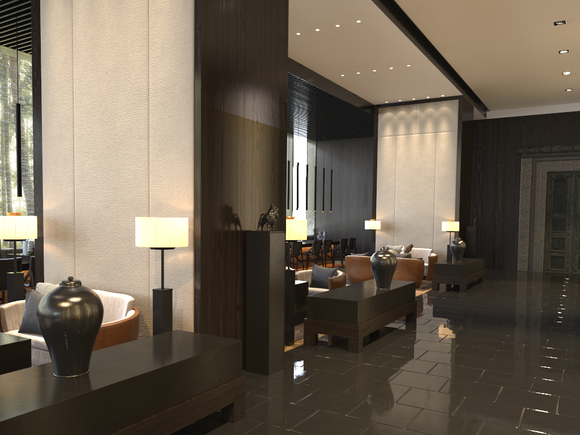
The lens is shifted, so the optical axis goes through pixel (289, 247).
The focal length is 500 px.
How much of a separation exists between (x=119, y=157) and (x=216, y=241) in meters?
1.17

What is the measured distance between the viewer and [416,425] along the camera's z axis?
10.6 ft

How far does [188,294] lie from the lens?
395 centimetres

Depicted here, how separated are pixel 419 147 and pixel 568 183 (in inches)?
174

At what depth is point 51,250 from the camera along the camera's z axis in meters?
4.82

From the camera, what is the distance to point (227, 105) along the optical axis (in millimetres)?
4054

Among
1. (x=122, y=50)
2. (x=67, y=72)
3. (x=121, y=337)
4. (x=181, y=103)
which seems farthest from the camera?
(x=67, y=72)

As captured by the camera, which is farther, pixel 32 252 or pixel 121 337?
pixel 32 252

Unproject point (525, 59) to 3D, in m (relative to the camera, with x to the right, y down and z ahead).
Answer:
(4.45, -3.54, 9.47)

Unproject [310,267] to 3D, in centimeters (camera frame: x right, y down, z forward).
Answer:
(58, 56, 1410)

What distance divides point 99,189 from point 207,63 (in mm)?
1512

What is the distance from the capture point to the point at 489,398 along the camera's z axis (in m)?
3.73

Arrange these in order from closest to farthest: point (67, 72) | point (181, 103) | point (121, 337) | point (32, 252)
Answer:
point (121, 337)
point (181, 103)
point (67, 72)
point (32, 252)

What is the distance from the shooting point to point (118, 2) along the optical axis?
421 cm

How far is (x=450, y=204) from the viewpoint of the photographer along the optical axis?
11588mm

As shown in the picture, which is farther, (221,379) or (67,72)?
(67,72)

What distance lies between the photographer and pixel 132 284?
14.0ft

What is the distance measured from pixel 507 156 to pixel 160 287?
12199 mm

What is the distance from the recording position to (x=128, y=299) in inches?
157

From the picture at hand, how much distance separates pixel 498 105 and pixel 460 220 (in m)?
3.76

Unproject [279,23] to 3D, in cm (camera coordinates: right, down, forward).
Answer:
(-10, -208, 467)

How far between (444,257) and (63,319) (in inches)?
411
